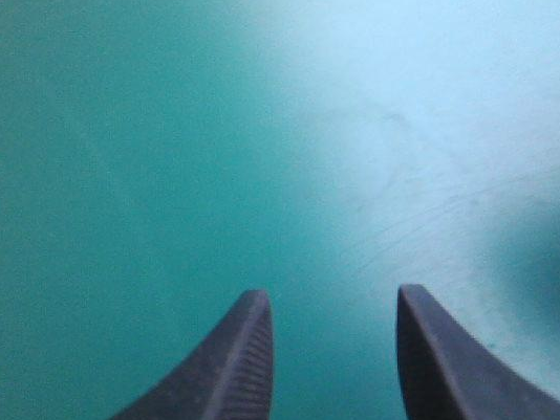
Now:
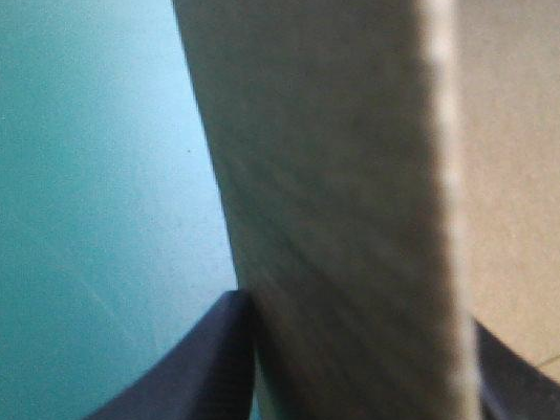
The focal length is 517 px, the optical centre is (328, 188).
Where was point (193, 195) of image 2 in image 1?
[499, 38]
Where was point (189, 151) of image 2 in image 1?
out of view
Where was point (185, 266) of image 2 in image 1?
[506, 101]
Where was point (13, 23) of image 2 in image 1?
out of view
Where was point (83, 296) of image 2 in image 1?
[425, 134]
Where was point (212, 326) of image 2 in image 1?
on the gripper
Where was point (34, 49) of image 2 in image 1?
out of view
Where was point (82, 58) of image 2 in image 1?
out of view
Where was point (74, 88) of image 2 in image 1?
out of view
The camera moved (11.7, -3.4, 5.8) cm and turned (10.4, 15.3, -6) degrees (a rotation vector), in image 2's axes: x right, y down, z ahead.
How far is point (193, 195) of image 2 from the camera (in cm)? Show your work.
In image 1: (499, 38)
Lens distortion: small
With the camera's turn undone = (499, 38) rotated by (-10.4, -15.3, 6) degrees = (361, 151)
Disparity in x = 361 − 193 = 168 px
Pixels from centre = 361 − 328 = 33 px
Depth = (focal length × move right − pixels from centre × move ahead) / disparity = (517 × 11.7 − 33 × 5.8) / 168 = (6048.9 − 191.4) / 168 = 5857.5 / 168 = 34.9 cm
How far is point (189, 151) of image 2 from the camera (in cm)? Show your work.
In image 1: out of view, so can't triangulate
Depth by eye ≈ 37.2 cm
